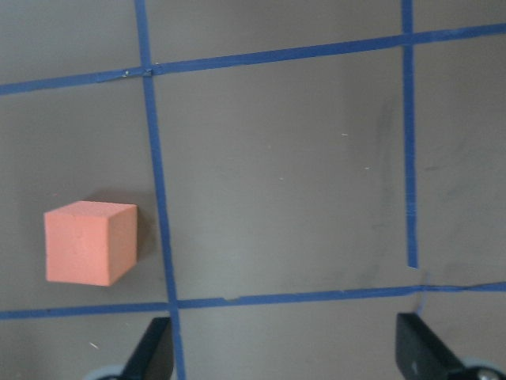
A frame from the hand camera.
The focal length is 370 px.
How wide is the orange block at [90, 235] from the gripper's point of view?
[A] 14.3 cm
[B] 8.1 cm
[B] 8.1 cm
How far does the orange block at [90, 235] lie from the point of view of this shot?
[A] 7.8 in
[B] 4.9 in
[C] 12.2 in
[C] 12.2 in
